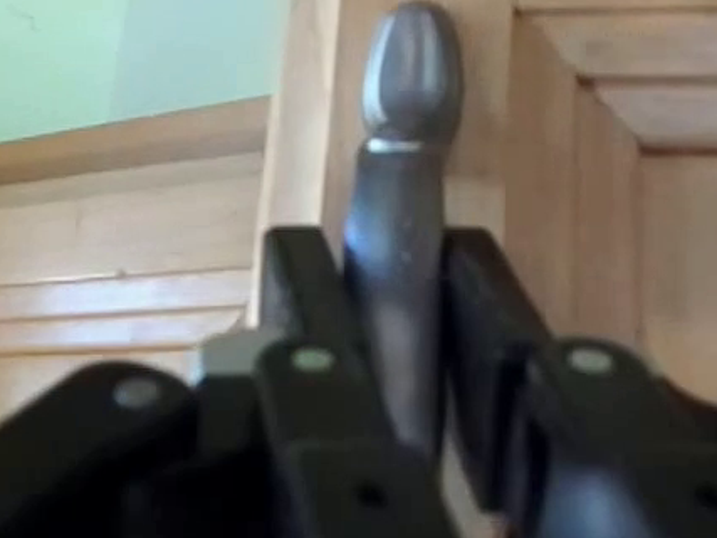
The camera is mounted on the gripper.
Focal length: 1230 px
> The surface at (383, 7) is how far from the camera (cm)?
around 19.6 cm
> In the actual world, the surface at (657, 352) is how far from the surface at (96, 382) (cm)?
around 10.6 cm
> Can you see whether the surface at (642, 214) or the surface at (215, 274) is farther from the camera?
the surface at (215, 274)
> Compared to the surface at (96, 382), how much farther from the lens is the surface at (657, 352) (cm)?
around 7.9 cm
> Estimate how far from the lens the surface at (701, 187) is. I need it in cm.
around 20.3 cm
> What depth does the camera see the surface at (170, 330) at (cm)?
around 34.3 cm
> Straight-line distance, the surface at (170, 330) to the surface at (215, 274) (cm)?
around 2.2 cm
